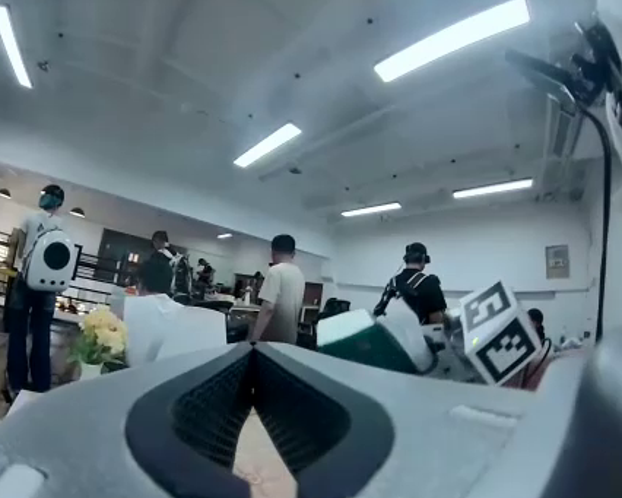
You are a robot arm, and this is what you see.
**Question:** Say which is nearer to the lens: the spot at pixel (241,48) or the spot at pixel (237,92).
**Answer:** the spot at pixel (241,48)

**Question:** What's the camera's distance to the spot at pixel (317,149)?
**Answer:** about 354 centimetres

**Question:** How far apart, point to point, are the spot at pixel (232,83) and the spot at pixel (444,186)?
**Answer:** about 404 centimetres

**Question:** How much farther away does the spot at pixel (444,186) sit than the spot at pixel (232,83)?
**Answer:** about 168 centimetres

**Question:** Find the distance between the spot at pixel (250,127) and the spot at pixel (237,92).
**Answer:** about 70 centimetres

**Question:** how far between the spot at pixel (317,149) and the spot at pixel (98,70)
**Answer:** about 363 centimetres

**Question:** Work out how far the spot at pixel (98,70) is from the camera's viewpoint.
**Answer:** about 156 centimetres

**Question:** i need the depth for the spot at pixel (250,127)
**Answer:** about 315 centimetres

